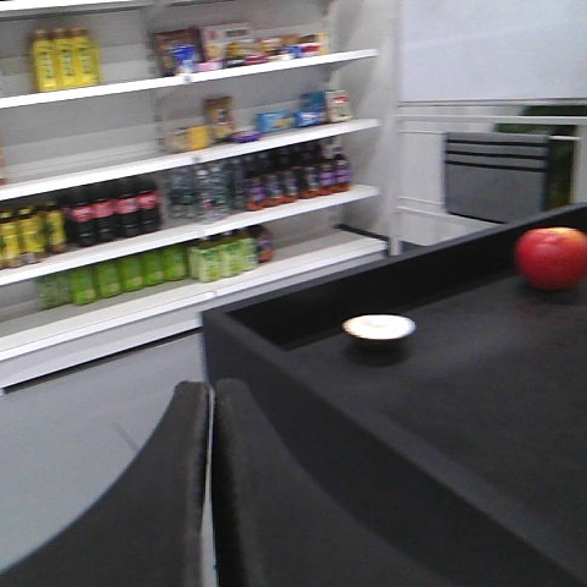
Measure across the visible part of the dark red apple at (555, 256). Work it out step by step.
Actual size ≈ 8.4 cm
Edges: (555, 228), (555, 289)
Size in the image = 289 - 228 = 61 px
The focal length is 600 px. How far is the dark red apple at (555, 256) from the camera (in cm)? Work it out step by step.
Distance from the camera = focal length * actual size / size in the image = 600 * 8.4 / 61 = 82.6 cm
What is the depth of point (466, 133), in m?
2.07
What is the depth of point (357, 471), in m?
0.52
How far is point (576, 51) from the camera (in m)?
1.68
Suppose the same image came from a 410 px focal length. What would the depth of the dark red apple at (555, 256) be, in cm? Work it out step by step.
Distance from the camera = focal length * actual size / size in the image = 410 * 8.4 / 61 = 56.5 cm
